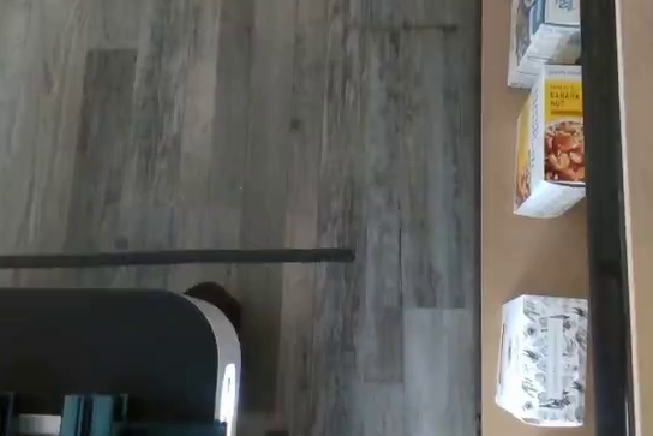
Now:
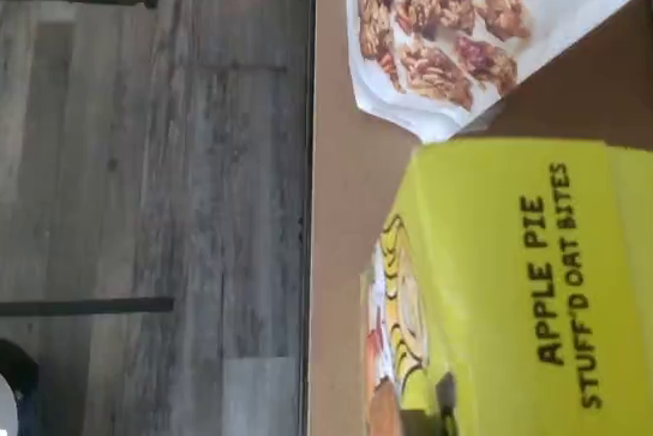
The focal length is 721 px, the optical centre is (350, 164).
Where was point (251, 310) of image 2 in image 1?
[428, 263]
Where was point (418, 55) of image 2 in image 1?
out of view
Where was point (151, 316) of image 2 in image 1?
[335, 265]
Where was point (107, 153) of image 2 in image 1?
[290, 113]
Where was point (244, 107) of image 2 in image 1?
[416, 67]
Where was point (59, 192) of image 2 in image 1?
[248, 150]
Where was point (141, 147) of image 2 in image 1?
[320, 107]
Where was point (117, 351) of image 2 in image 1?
[306, 296]
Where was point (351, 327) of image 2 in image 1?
out of view
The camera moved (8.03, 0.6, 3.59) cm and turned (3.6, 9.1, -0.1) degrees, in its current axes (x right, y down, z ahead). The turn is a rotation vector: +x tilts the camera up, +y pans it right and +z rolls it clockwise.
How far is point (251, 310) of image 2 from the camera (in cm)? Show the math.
Match in image 1: (428, 263)
Lens distortion: small
Corrected for the turn = (428, 263) rotated by (-3.6, -9.1, 0.1) degrees = (313, 309)
Parallax in x = 313 − 251 = 62 px
Pixels from centre = 313 − 350 = -37 px
Depth = (focal length × move right − pixels from centre × move ahead) ÷ parallax = (721 × 8.03 − (-37) × 3.59) ÷ 62 = (5789.63 − (-132.83)) ÷ 62 = 5922.46 ÷ 62 = 95.5 cm
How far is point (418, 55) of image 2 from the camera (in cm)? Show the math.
Match in image 1: out of view, so can't triangulate
Depth ≈ 23.8 cm
